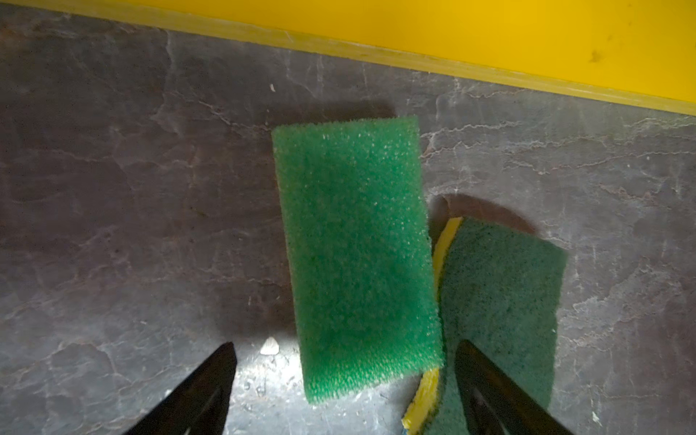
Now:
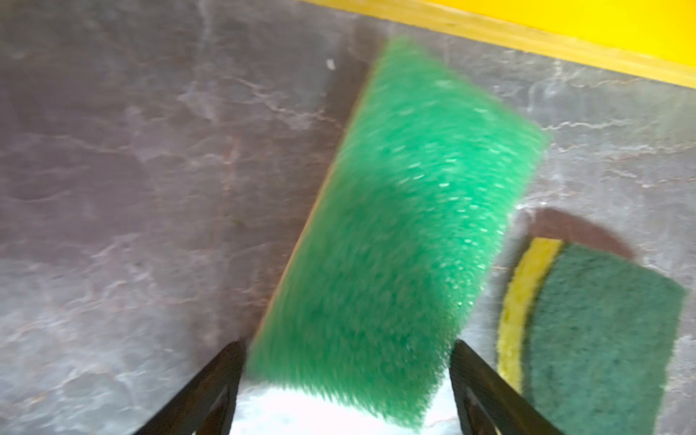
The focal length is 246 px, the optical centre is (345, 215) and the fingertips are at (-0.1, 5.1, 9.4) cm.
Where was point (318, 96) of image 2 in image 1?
[263, 112]
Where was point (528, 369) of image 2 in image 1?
[441, 322]
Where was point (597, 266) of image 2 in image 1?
[487, 233]
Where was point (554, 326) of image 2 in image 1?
[457, 284]
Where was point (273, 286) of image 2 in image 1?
[232, 265]
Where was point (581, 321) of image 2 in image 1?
[477, 279]
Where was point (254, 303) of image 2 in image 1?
[216, 280]
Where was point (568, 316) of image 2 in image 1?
[467, 275]
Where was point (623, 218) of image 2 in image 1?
[525, 200]
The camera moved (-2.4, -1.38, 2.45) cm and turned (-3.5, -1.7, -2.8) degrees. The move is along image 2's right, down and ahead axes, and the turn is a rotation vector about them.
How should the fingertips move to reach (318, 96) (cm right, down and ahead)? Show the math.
Same point in image 1: (263, 112)
Lens distortion: small
With the camera's turn undone = (263, 112) rotated by (3.5, 1.7, 2.8) degrees = (274, 91)
Disparity in x = 274 - 318 = -44 px
Pixels from centre = 274 - 345 = -71 px
Depth = (focal length * move right - pixels from centre * move ahead) / disparity = (246 * (-2.4) - (-71) * 2.45) / (-44) = (-590.4 - (-173.95)) / (-44) = -416.45 / (-44) = 9.5 cm
Right of the camera ~ -1.0 cm
Down from the camera ~ -4.3 cm
From the fingertips = (right, down, depth) - fingertips = (-1.0, -4.3, 9.5) - (-0.1, 5.1, 9.4) = (-0.9, -9.4, 0.1) cm
Between the fingers? no
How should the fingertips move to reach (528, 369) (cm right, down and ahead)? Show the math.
Same point in image 1: (441, 322)
Lens distortion: small
With the camera's turn undone = (441, 322) rotated by (3.5, 1.7, 2.8) degrees = (442, 310)
Disparity in x = 442 - 528 = -86 px
Pixels from centre = 442 - 345 = 97 px
Depth = (focal length * move right - pixels from centre * move ahead) / disparity = (246 * (-2.4) - 97 * 2.45) / (-86) = (-590.4 - 237.65) / (-86) = -828.05 / (-86) = 9.6 cm
Right of the camera ~ 7.2 cm
Down from the camera ~ 5.6 cm
From the fingertips = (right, down, depth) - fingertips = (7.2, 5.6, 9.6) - (-0.1, 5.1, 9.4) = (7.3, 0.5, 0.2) cm
Between the fingers? no
